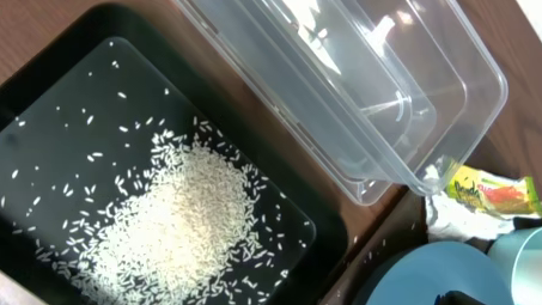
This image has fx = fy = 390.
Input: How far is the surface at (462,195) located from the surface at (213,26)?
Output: 29.8 centimetres
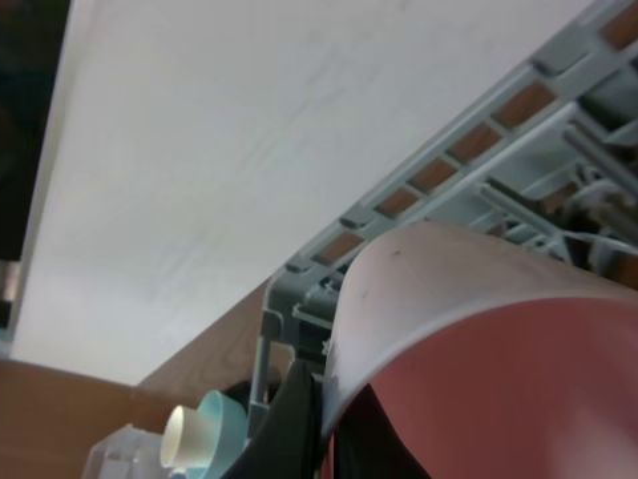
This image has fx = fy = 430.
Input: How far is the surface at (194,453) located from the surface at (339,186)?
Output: 38.9 centimetres
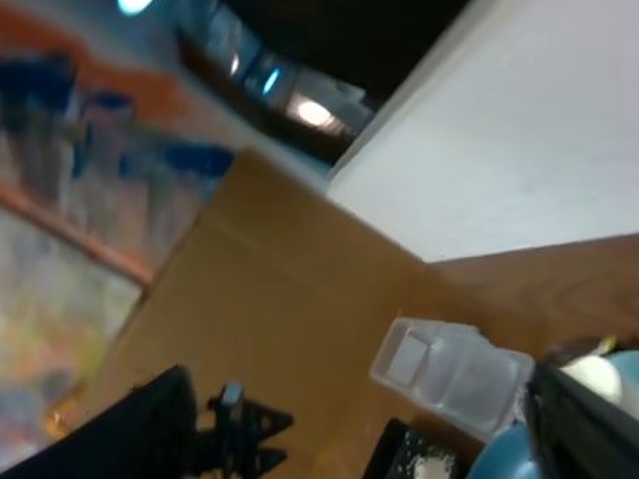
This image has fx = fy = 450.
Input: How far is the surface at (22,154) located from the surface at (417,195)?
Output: 94.3 centimetres
